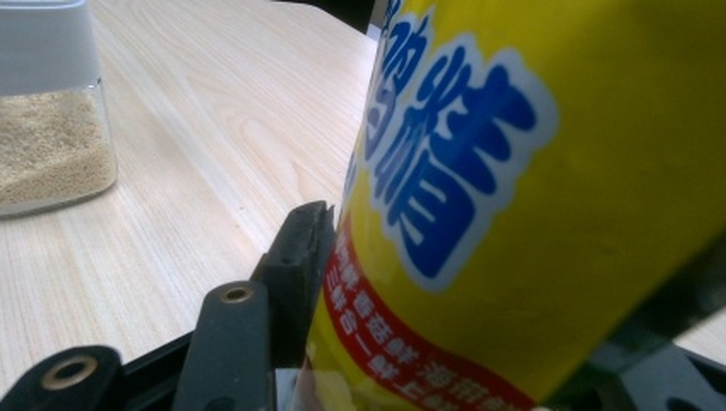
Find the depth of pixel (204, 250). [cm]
About 20.7 cm.
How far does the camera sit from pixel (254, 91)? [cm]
The depth is 36.7 cm.
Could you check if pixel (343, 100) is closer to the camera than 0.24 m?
no
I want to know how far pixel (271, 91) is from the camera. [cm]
I'd say 37.8 cm.
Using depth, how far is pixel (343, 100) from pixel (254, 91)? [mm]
I get 95 mm.
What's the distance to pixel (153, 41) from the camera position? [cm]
The depth is 39.2 cm.
